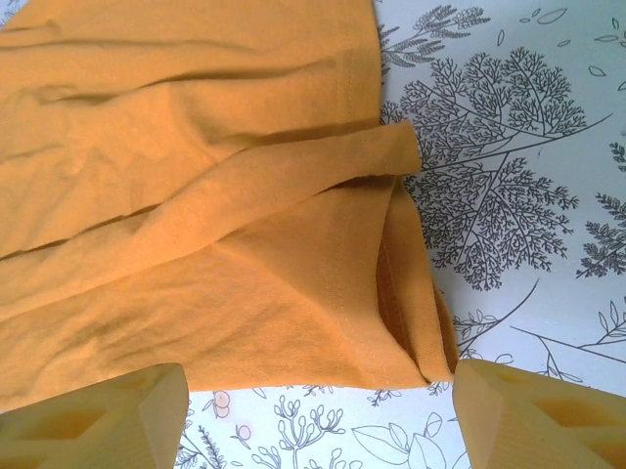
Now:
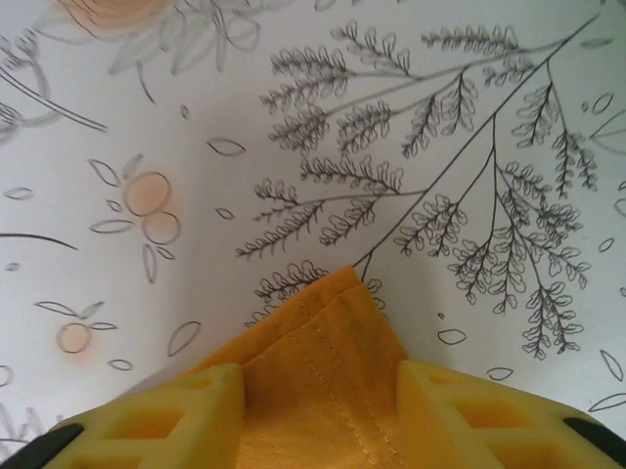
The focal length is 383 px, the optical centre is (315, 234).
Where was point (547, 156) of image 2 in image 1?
out of view
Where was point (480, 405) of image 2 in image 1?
on the gripper
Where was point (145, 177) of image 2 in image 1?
out of view
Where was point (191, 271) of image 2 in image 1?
out of view
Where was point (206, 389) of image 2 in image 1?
on the gripper
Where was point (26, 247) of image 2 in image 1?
out of view
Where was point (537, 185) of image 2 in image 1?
out of view
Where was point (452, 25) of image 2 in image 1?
out of view
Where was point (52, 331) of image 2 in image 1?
out of view
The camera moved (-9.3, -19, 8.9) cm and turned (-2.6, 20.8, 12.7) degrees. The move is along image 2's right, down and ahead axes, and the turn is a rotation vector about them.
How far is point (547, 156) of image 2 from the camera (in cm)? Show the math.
Same point in image 1: out of view, so can't triangulate
Depth by eye ≈ 9.8 cm
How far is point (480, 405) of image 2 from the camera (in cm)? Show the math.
Same point in image 1: it moves with the camera, so can't triangulate
Depth by eye ≈ 7.1 cm
